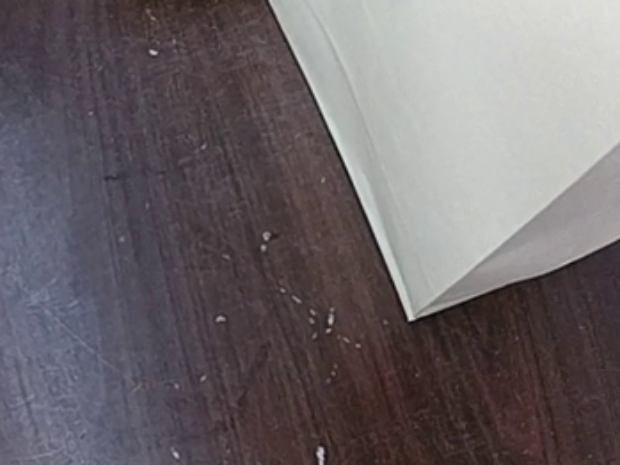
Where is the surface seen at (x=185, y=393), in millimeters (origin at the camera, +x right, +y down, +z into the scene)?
(-55, 71, 257)

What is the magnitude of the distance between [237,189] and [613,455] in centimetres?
22.9

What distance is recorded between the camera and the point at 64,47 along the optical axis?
0.309 metres

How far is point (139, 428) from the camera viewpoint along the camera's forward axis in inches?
9.88

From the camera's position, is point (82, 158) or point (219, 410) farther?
point (82, 158)

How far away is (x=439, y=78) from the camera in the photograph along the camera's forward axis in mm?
173

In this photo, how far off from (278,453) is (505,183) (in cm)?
15.9

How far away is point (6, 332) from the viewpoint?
259mm

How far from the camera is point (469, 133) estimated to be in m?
0.168

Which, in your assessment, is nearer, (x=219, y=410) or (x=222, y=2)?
(x=219, y=410)

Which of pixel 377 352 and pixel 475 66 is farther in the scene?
pixel 377 352

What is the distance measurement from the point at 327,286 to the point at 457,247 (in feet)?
0.294

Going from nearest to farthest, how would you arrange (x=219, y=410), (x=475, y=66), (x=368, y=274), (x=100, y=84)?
(x=475, y=66), (x=219, y=410), (x=368, y=274), (x=100, y=84)

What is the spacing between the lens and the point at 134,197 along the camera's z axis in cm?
28.4

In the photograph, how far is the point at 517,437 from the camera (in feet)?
0.855

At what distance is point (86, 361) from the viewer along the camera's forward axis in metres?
0.258

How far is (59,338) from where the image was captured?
26.0 cm

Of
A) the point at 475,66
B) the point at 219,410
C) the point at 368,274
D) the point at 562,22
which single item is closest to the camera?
the point at 562,22

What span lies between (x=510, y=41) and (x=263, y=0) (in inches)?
8.73

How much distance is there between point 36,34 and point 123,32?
2.10 inches

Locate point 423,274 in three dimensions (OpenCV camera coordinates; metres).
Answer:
(0.046, 0.016, 0.241)

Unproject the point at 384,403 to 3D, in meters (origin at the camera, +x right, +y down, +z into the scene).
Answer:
(0.034, 0.076, 0.262)
